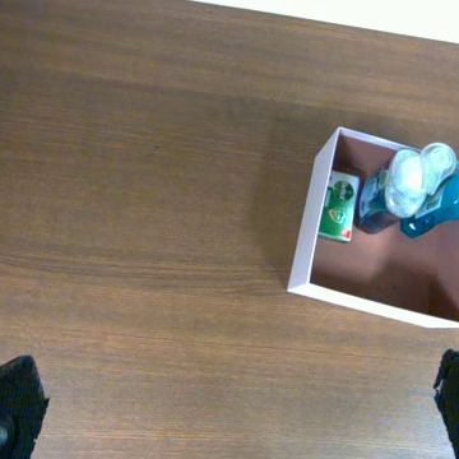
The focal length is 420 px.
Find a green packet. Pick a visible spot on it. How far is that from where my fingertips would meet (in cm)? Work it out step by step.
Where the fingertips would meet: pixel (243, 377), depth ≈ 9.5 cm
Green packet: pixel (342, 185), depth ≈ 53.6 cm
Ahead = object depth - fingertip depth = 53.6 - 9.5 = 44.1 cm
Right of the fingertips ≈ 12.4 cm
Down from the fingertips ≈ -9.2 cm
Straight-line distance = √(ahead² + right² + down²) = √(44.1² + 12.4² + (-9.2)²) = 46.7 cm
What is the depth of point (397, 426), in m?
0.504
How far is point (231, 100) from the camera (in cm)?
57.8
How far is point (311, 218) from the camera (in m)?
0.490
